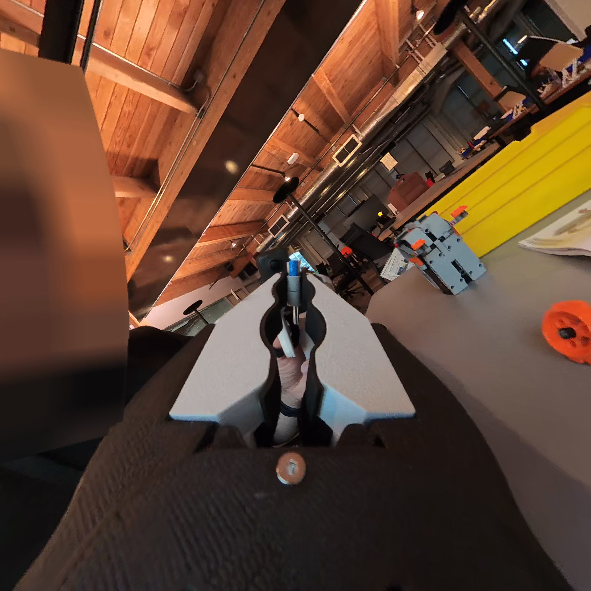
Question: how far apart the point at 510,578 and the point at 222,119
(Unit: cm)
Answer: 366.3

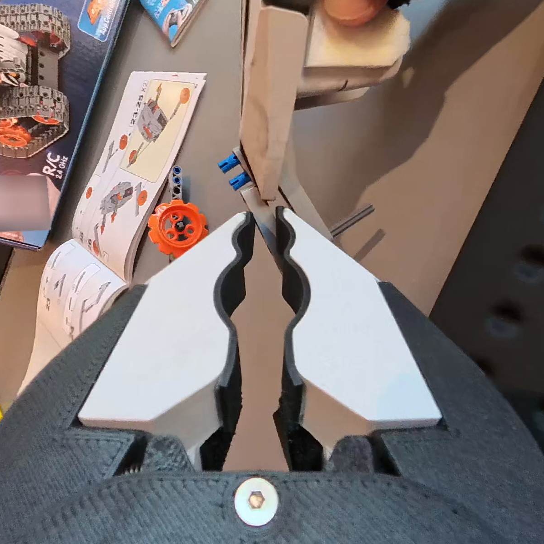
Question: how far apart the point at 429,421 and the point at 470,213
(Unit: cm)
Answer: 12.4

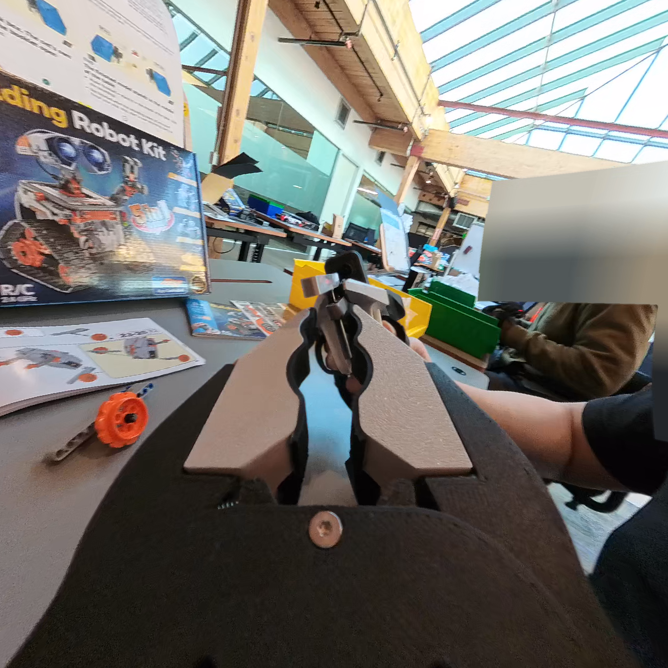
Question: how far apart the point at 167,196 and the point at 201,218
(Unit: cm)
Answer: 5.9

